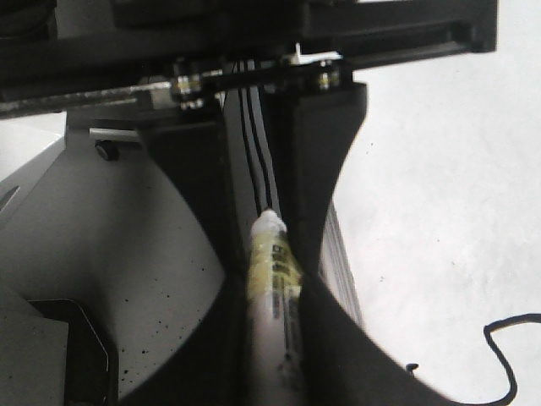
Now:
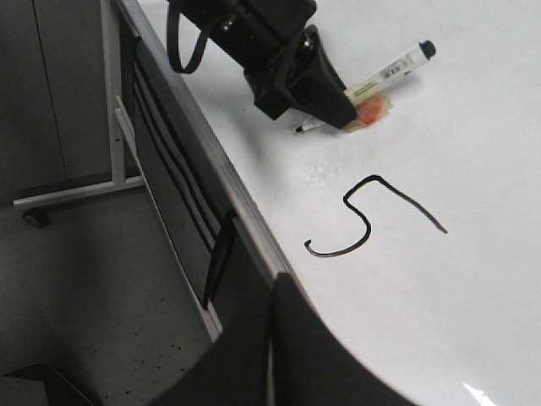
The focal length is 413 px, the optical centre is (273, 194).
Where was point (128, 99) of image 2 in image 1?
hidden
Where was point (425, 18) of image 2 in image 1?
out of view
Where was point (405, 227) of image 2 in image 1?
out of view
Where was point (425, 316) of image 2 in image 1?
out of view
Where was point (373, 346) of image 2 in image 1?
out of view
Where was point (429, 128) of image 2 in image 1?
out of view
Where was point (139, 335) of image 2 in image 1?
[171, 299]
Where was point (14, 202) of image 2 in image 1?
[90, 130]
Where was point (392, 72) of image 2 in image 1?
out of view
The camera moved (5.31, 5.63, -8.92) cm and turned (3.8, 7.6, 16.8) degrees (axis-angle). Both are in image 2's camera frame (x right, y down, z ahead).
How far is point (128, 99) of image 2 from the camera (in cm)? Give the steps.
Match in image 1: hidden, so can't triangulate
Depth ≈ 91.3 cm
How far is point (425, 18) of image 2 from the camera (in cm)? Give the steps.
Match in image 1: out of view, so can't triangulate
Depth ≈ 35.5 cm
